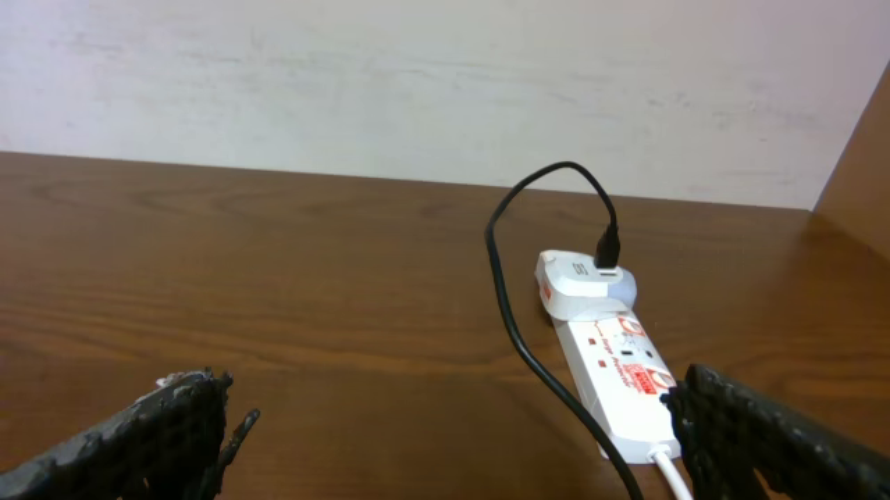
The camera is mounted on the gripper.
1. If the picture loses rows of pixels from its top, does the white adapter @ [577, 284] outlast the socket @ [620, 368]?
no
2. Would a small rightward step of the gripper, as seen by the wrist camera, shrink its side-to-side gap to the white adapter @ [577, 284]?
yes
